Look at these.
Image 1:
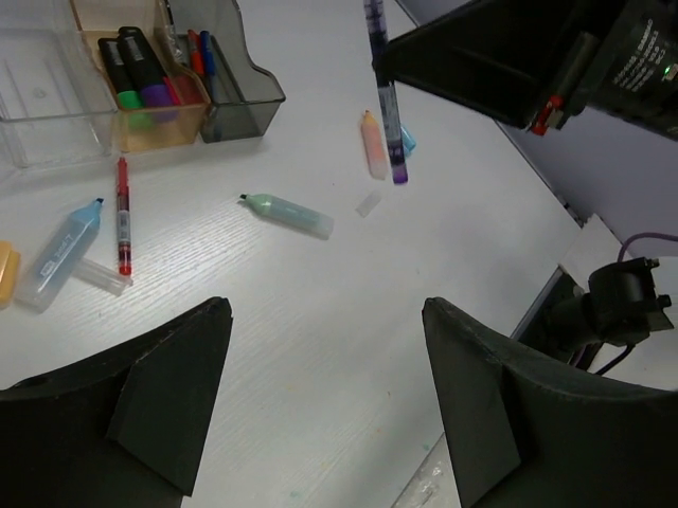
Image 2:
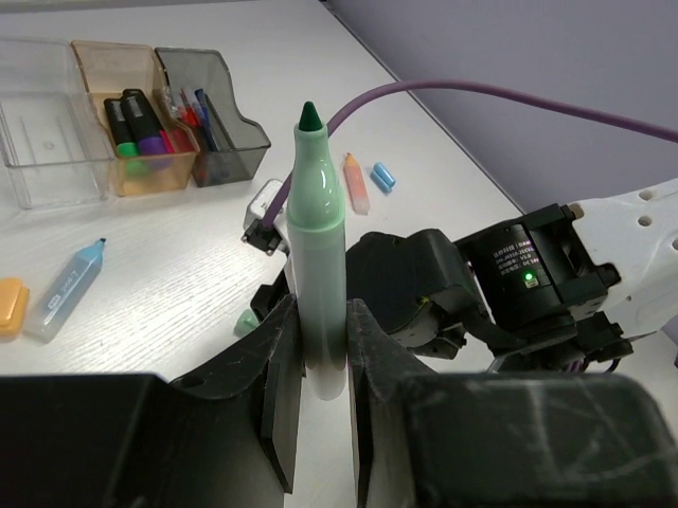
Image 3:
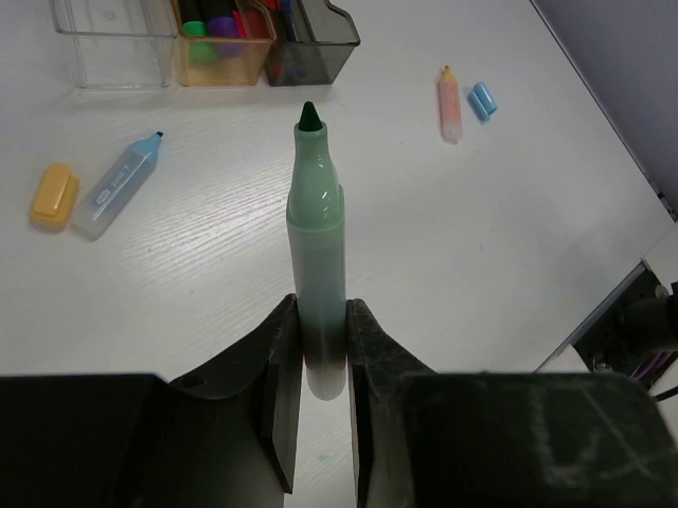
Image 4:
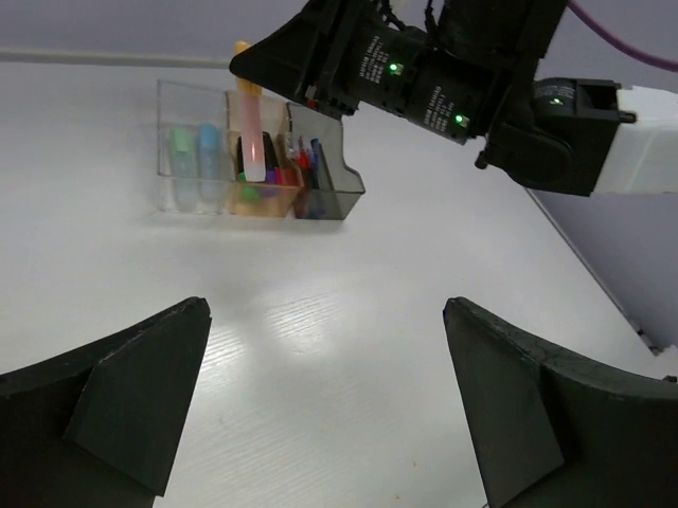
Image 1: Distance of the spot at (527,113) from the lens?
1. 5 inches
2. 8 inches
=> 2
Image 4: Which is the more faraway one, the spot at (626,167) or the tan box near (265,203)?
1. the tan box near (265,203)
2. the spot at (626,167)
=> 1
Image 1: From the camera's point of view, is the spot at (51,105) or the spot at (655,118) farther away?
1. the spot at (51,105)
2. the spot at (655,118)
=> 1
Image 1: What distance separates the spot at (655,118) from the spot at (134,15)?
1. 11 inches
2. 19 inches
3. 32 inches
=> 2
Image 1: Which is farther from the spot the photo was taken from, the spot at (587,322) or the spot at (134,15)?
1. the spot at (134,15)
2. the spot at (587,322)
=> 2
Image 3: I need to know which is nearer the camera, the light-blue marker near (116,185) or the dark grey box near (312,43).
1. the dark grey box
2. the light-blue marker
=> 2
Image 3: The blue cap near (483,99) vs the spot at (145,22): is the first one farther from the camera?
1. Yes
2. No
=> 1
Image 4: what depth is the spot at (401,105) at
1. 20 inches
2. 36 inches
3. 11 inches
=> 3
